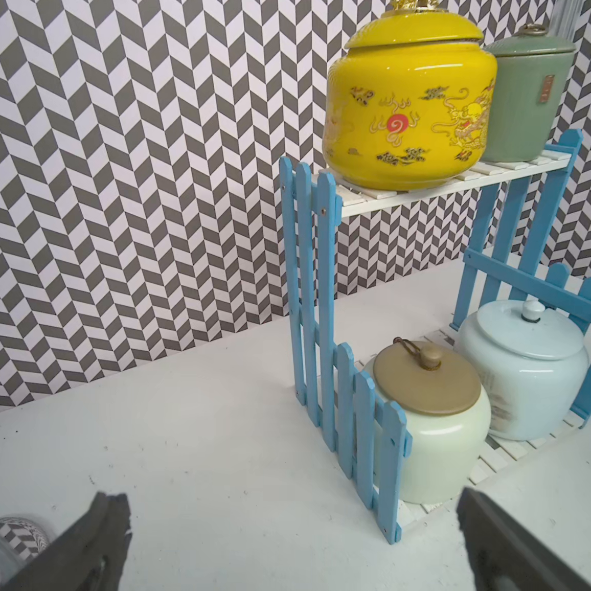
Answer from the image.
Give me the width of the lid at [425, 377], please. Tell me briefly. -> The lid at [425, 377] has a width of 66 millimetres.
